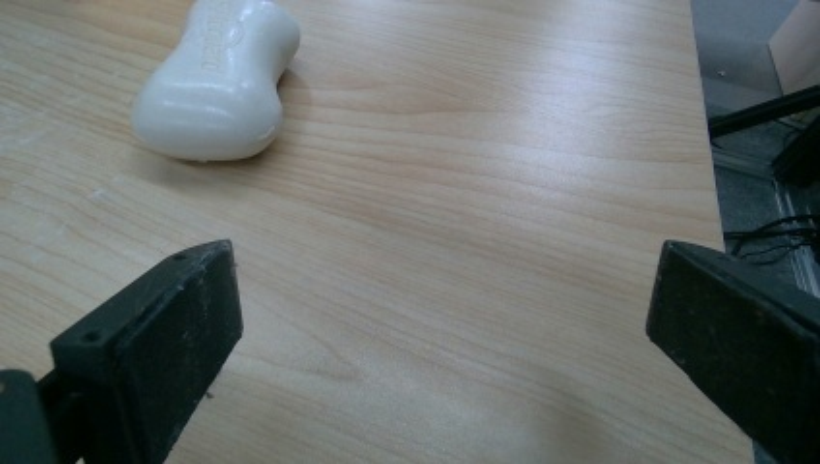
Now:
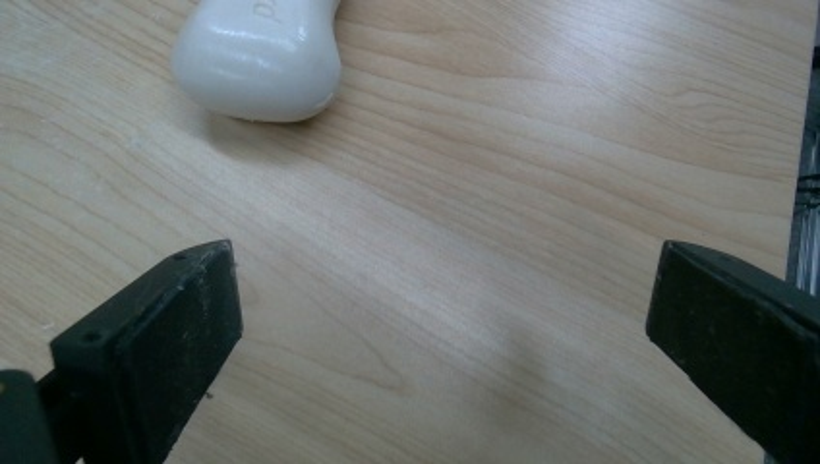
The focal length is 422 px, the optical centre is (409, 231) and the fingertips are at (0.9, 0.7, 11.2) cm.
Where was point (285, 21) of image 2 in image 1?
[228, 72]
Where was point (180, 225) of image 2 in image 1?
[137, 255]
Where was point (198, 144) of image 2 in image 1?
[156, 188]
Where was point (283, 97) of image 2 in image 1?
[228, 131]
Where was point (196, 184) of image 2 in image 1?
[153, 220]
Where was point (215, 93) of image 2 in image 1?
[169, 136]
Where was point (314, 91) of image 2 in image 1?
[257, 126]
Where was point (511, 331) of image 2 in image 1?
[463, 313]
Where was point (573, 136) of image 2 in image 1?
[501, 148]
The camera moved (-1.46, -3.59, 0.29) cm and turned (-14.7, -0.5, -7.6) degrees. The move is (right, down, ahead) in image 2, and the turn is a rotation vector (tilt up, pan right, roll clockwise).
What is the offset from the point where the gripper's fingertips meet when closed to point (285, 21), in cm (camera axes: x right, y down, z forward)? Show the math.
Same point in image 1: (228, 72)
Lens distortion: small
Without the rotation = (228, 72) rotated by (14.7, 0.5, 7.6) degrees = (238, -95)
Parallax in y = -95 - 21 = -116 px
Pixels from centre = -95 - 231 = -326 px
Depth = (focal length * move down - pixels from centre * move ahead) / parallax = (422 * (-3.59) - (-326) * 0.29) / (-116) = (-1514.98 - (-94.54)) / (-116) = -1420.44 / (-116) = 12.2 cm
Right of the camera = (x - centre x) * depth / focal length = (285 - 409) * 12.2 / 422 = -3.6 cm
Down from the camera = (y - centre y) * depth / focal length = (21 - 231) * 12.2 / 422 = -6.1 cm
From the fingertips = (right, down, depth) - fingertips = (-3.6, -6.1, 12.2) - (0.9, 0.7, 11.2) = (-4.5, -6.8, 1.0) cm
Between the fingers? no
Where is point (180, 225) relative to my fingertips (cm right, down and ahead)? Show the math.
Same point in image 1: (137, 255)
Lens distortion: small
Without the rotation = (137, 255) rotated by (14.7, 0.5, 7.6) degrees = (141, 109)
Parallax in y = 109 - 225 = -116 px
Pixels from centre = 109 - 231 = -122 px
Depth = (focal length * move down - pixels from centre * move ahead) / parallax = (422 * (-3.59) - (-122) * 0.29) / (-116) = (-1514.98 - (-35.38)) / (-116) = -1479.6 / (-116) = 12.8 cm
Right of the camera = (x - centre x) * depth / focal length = (180 - 409) * 12.8 / 422 = -6.9 cm
Down from the camera = (y - centre y) * depth / focal length = (225 - 231) * 12.8 / 422 = -0.2 cm
From the fingertips = (right, down, depth) - fingertips = (-6.9, -0.2, 12.8) - (0.9, 0.7, 11.2) = (-7.8, -0.9, 1.6) cm
Between the fingers? no
